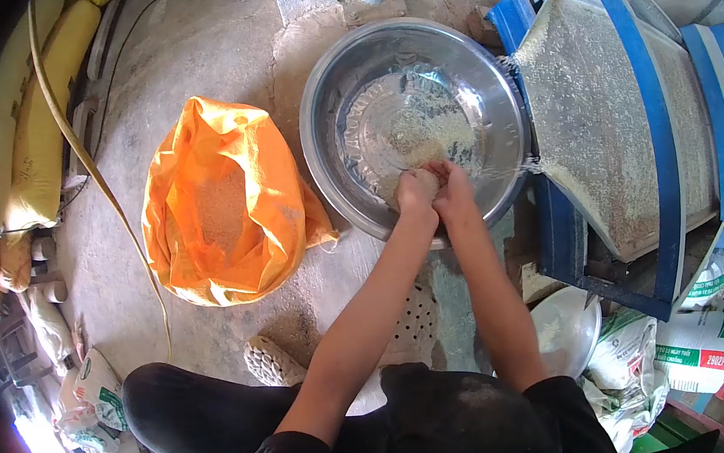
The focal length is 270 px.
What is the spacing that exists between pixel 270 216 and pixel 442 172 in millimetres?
322

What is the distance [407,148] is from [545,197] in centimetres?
29.9

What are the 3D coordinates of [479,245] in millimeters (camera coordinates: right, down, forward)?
(175, 28, 372)

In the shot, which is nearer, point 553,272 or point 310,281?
point 553,272

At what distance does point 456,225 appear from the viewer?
39.1 centimetres

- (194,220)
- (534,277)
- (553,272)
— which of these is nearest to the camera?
(553,272)

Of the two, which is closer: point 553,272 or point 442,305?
point 553,272

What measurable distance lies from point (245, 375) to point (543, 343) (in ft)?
2.81

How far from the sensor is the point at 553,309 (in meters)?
0.59

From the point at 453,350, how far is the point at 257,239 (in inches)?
20.71

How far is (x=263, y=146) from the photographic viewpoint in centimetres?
36.8

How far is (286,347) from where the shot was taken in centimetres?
61.4

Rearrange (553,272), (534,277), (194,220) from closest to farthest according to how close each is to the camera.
(553,272)
(534,277)
(194,220)

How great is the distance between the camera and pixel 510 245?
566 millimetres

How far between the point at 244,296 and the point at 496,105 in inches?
23.26

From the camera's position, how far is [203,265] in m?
0.53

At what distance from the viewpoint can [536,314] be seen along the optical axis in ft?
2.00

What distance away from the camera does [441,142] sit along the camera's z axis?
531 mm

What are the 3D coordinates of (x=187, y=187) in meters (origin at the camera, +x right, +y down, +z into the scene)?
(-0.420, -0.092, 0.541)

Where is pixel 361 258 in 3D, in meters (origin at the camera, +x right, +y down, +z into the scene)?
(-0.002, 0.066, 0.552)

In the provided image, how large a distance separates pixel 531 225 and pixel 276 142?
585mm

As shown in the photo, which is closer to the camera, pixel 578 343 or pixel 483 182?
pixel 483 182

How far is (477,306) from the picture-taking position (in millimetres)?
361
